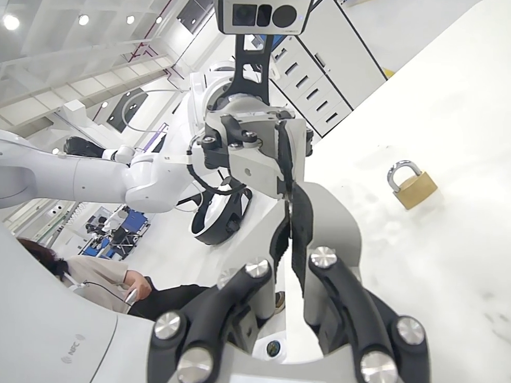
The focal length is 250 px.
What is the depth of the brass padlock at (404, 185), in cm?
28.5
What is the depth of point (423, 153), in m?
0.350
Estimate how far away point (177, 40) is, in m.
5.346
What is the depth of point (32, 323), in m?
0.279
